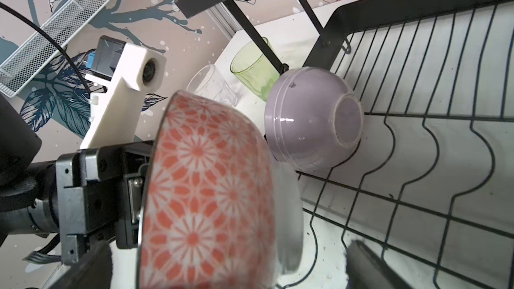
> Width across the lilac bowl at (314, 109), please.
~101 mm
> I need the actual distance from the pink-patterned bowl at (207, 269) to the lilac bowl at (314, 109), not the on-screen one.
~193 mm
